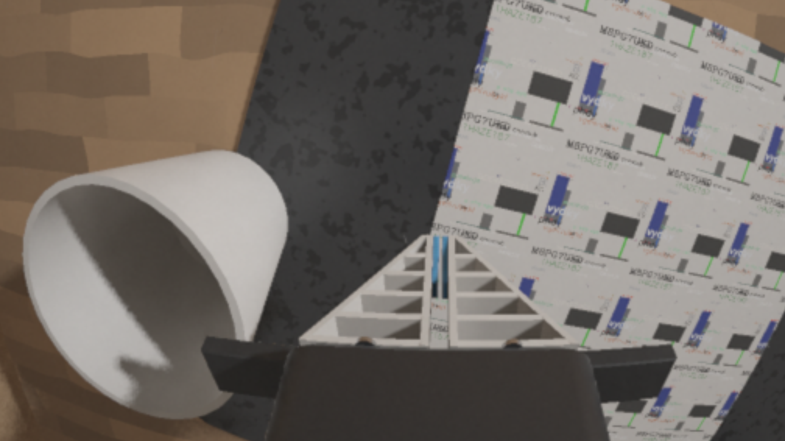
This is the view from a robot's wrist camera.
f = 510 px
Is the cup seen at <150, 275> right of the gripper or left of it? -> Left.
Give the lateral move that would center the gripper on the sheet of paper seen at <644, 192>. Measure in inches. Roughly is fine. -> Right 4 inches.
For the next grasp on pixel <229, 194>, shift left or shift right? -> Left.
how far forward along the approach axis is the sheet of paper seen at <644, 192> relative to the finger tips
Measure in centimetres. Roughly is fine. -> 5 centimetres.
